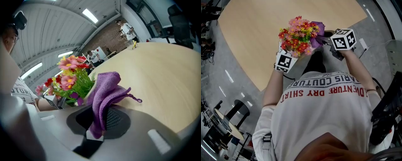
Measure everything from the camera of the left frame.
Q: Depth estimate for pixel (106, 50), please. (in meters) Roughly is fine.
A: About 3.3 metres
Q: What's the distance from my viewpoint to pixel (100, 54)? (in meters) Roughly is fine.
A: About 3.1 metres
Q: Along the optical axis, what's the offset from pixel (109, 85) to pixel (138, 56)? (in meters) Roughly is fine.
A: About 0.2 metres
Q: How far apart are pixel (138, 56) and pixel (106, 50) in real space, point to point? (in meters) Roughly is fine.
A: About 3.7 metres
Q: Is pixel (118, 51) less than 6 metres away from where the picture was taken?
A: Yes
